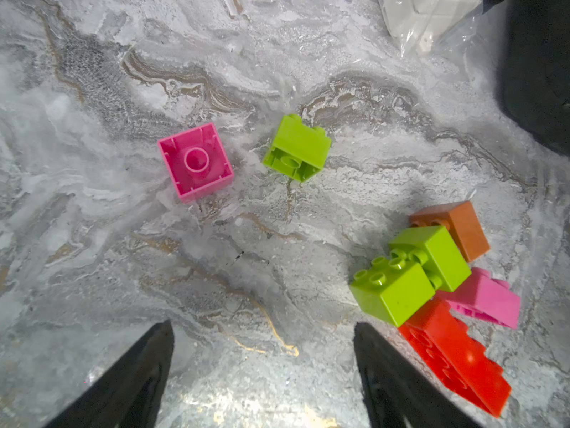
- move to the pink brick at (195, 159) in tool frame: left: 3.8 centimeters, up: 4.7 centimeters and forward: 6.8 centimeters
